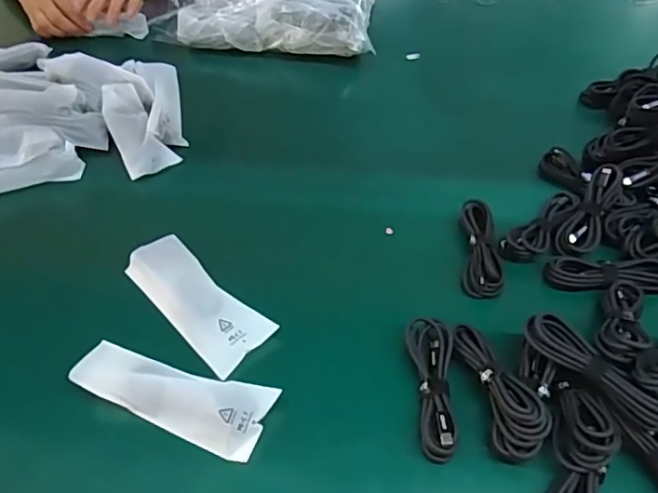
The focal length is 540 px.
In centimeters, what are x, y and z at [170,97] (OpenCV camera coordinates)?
(-20.4, -19.3, 69.4)

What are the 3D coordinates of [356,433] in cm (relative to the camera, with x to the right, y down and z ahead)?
(2.2, 15.0, 43.9)

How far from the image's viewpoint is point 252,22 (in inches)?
30.61

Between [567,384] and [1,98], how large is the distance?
71.0cm

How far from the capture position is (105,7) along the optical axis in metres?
0.793

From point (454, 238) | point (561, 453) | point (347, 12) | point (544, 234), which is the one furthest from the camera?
point (347, 12)

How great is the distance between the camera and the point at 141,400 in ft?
1.391

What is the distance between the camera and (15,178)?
60.6 centimetres

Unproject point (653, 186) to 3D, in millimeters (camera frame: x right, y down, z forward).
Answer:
(350, -65, 588)

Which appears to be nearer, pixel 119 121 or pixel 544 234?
pixel 544 234

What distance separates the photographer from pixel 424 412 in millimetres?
425

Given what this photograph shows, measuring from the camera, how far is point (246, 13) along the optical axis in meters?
0.780

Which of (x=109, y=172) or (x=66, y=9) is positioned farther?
(x=66, y=9)

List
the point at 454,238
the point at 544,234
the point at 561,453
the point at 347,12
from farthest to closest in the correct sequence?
the point at 347,12 > the point at 454,238 > the point at 544,234 > the point at 561,453

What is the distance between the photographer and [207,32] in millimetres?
792

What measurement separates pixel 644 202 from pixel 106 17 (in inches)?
30.01

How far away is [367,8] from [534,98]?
0.905 feet

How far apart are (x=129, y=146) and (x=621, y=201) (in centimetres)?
54.4

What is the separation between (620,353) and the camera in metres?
0.420

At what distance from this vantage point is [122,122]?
0.648 m

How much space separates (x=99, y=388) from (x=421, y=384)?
0.255m

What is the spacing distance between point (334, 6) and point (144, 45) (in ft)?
1.041
